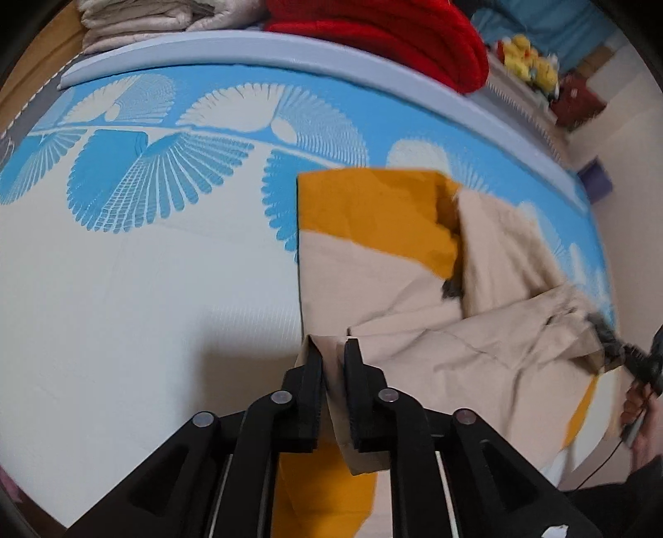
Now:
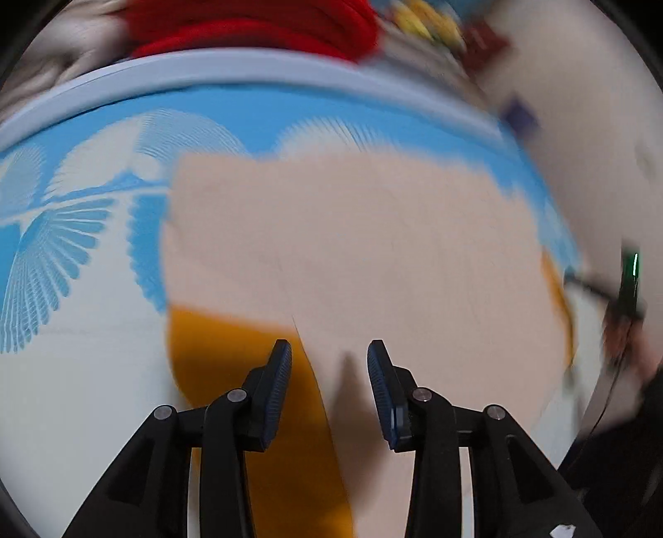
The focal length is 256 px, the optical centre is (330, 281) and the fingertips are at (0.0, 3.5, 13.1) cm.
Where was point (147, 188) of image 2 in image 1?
[283, 146]
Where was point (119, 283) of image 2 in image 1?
[250, 210]
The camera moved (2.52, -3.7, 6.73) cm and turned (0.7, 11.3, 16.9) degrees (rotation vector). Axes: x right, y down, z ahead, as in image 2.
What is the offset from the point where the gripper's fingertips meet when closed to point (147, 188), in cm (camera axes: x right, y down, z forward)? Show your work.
Same point in image 1: (283, 146)
Lens distortion: too large to triangulate
Depth by eye: about 18.7 cm
Right of the camera: about -17.6 cm
Down from the camera: about -9.0 cm
From the fingertips = (right, down, depth) - fingertips = (-17.6, -9.0, 18.7) - (0.0, 3.5, 13.1) = (-17.6, -12.5, 5.6) cm
Would closing now pinch that exact spot? no
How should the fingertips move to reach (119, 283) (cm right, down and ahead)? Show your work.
Same point in image 1: (250, 210)
Lens distortion: too large to triangulate
Depth by eye: about 14.9 cm
Right of the camera: about -16.5 cm
Down from the camera: about 0.2 cm
From the fingertips = (right, down, depth) - fingertips = (-16.5, 0.2, 14.9) - (0.0, 3.5, 13.1) = (-16.5, -3.3, 1.8) cm
Would closing now pinch that exact spot? no
